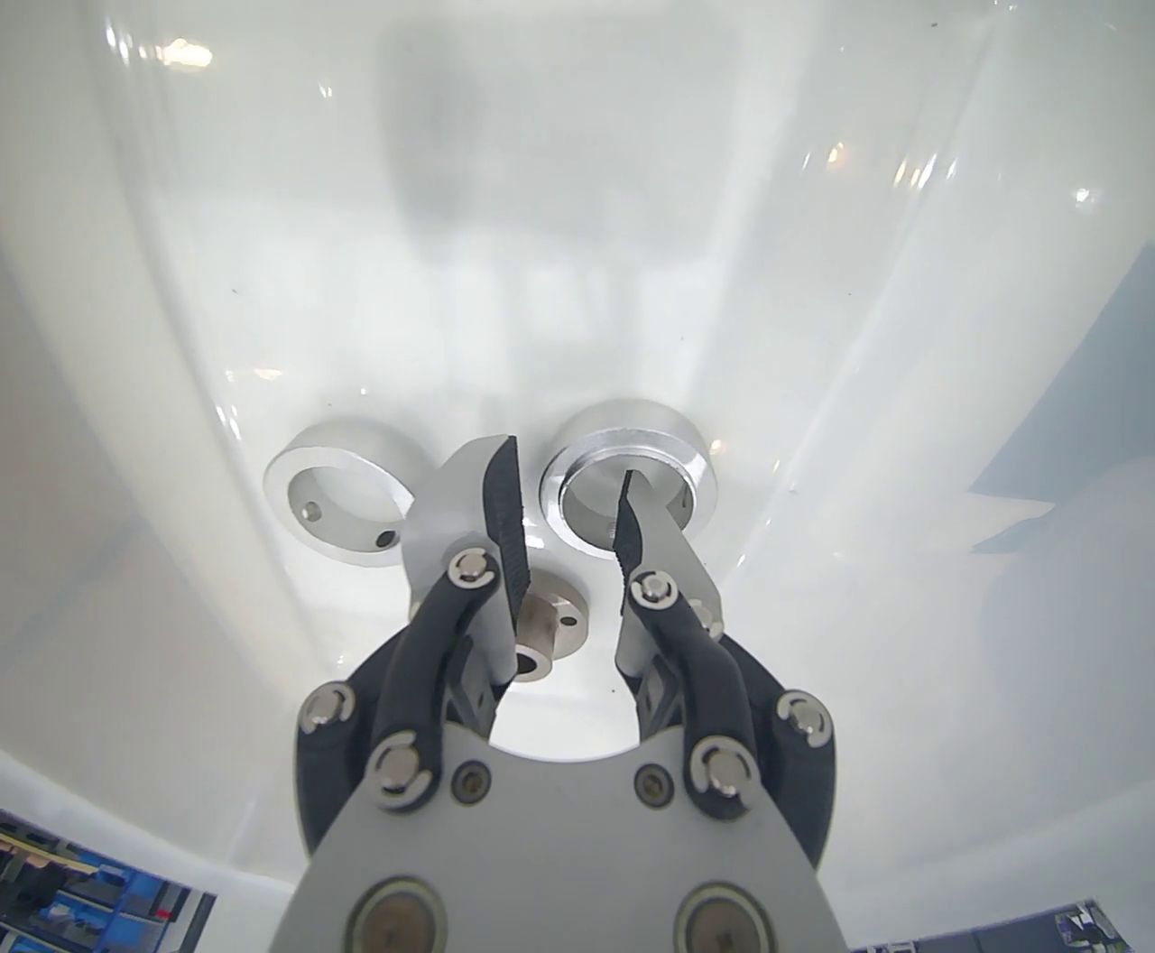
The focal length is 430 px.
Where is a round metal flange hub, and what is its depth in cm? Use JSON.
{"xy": [611, 438], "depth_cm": 11.6}
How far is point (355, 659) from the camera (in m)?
0.219
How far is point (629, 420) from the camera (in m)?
0.114
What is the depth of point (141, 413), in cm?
13.0
